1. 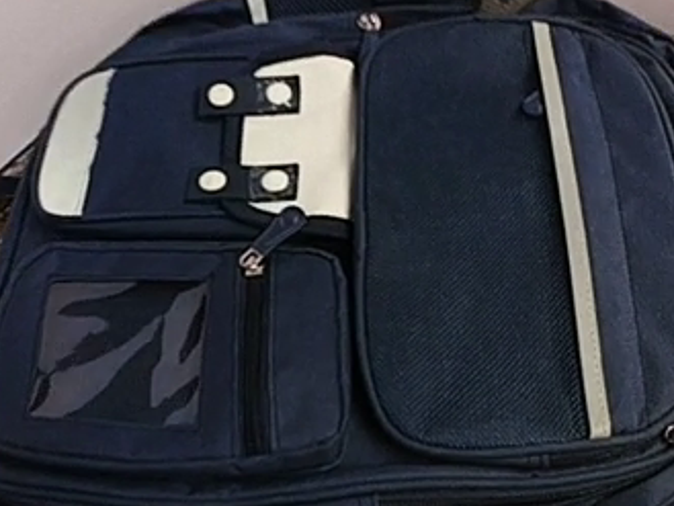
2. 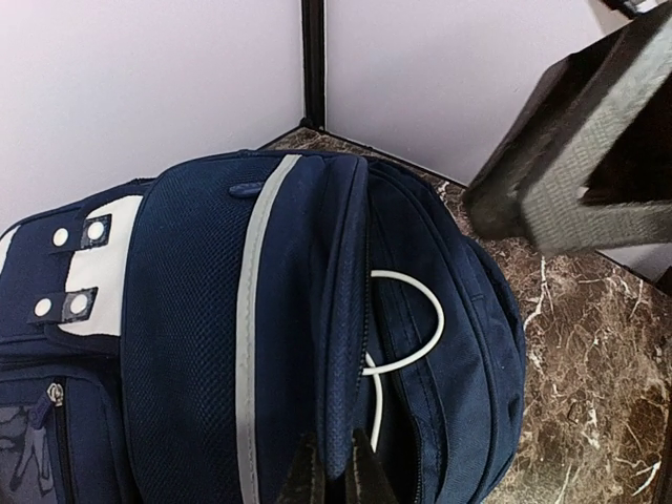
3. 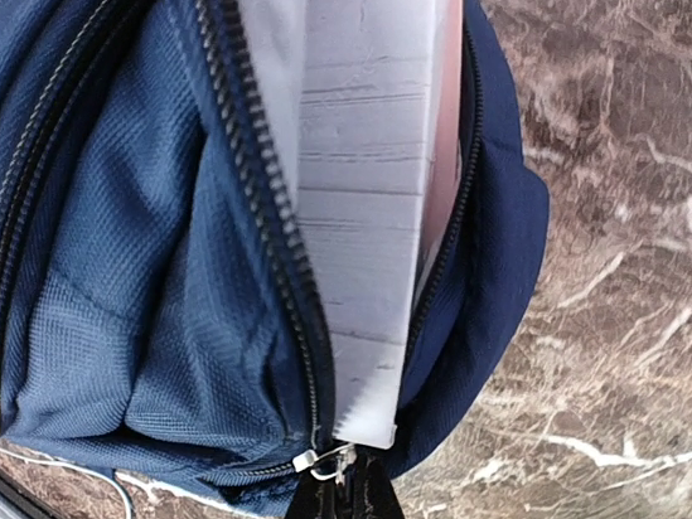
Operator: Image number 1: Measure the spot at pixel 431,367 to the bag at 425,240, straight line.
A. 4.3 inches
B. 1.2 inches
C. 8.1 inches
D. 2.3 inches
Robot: D.
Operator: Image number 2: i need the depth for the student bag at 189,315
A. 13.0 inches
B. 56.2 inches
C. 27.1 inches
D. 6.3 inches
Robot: D.
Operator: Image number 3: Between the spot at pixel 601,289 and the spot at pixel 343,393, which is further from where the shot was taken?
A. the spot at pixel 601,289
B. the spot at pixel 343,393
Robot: A.
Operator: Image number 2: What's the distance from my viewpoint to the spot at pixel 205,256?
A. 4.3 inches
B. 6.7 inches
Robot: B.
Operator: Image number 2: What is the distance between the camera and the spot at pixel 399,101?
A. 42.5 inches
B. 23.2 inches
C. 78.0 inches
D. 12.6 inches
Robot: B.
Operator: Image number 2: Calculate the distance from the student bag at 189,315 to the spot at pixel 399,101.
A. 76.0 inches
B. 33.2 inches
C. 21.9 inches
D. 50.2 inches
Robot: C.
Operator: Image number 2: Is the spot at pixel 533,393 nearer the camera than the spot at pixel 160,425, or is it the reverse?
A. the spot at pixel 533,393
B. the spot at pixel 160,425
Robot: B.
